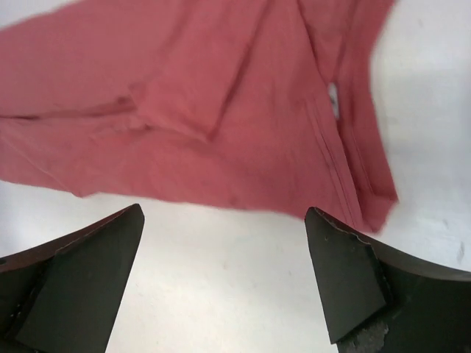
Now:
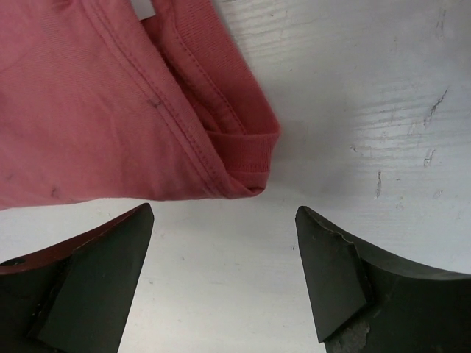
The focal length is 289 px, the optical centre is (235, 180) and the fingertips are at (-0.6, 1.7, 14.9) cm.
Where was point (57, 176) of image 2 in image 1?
[240, 191]
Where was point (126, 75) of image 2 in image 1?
[317, 146]
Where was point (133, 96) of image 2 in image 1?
[314, 158]
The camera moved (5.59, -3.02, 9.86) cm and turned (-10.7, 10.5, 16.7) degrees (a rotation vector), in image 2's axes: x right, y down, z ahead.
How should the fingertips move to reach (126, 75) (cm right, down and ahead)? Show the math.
Same point in image 1: (317, 146)
Lens distortion: small
With the camera's turn undone = (317, 146) rotated by (10.7, -10.5, -16.7) degrees = (244, 77)
Parallax in x = 244 − 126 = 118 px
Pixels from centre = 244 − 235 = 9 px
Depth = (focal length × move right − pixels from centre × move ahead) ÷ parallax = (289 × 5.59 − 9 × 9.86) ÷ 118 = (1615.51 − 88.74) ÷ 118 = 1526.77 ÷ 118 = 12.9 cm
Right of the camera = (x − centre x) × depth ÷ focal length = (126 − 235) × 12.9 ÷ 289 = -4.9 cm
Down from the camera = (y − centre y) × depth ÷ focal length = (75 − 180) × 12.9 ÷ 289 = -4.7 cm
Offset = (right, down, depth) − fingertips = (-4.9, -4.7, 12.9) − (-0.6, 1.7, 14.9) = (-4.3, -6.4, -2.0) cm
Would closing now pinch that exact spot? no
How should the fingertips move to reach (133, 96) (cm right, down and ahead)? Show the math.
Same point in image 1: (314, 158)
Lens distortion: small
With the camera's turn undone = (314, 158) rotated by (10.7, -10.5, -16.7) degrees = (244, 90)
Parallax in x = 244 − 133 = 111 px
Pixels from centre = 244 − 235 = 9 px
Depth = (focal length × move right − pixels from centre × move ahead) ÷ parallax = (289 × 5.59 − 9 × 9.86) ÷ 111 = (1615.51 − 88.74) ÷ 111 = 1526.77 ÷ 111 = 13.8 cm
Right of the camera = (x − centre x) × depth ÷ focal length = (133 − 235) × 13.8 ÷ 289 = -4.9 cm
Down from the camera = (y − centre y) × depth ÷ focal length = (96 − 180) × 13.8 ÷ 289 = -4.0 cm
Offset = (right, down, depth) − fingertips = (-4.9, -4.0, 13.8) − (-0.6, 1.7, 14.9) = (-4.3, -5.7, -1.1) cm
Would closing now pinch that exact spot? no
